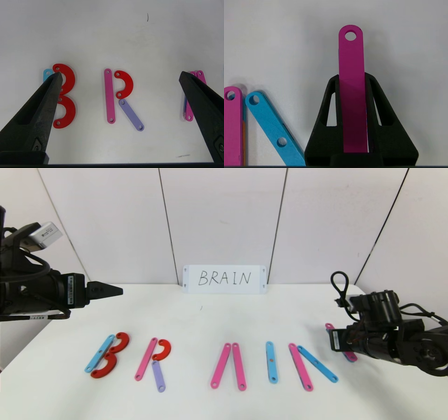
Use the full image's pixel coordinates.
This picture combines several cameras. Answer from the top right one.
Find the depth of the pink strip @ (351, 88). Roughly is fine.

In camera coordinates, the pink strip @ (351, 88) has a depth of 12 cm.

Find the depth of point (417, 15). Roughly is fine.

In camera coordinates, point (417, 15) has a depth of 18 cm.

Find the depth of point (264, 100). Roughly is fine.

In camera coordinates, point (264, 100) has a depth of 15 cm.

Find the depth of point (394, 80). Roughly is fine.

In camera coordinates, point (394, 80) has a depth of 17 cm.

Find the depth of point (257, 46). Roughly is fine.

In camera coordinates, point (257, 46) has a depth of 17 cm.

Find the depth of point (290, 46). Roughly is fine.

In camera coordinates, point (290, 46) has a depth of 17 cm.

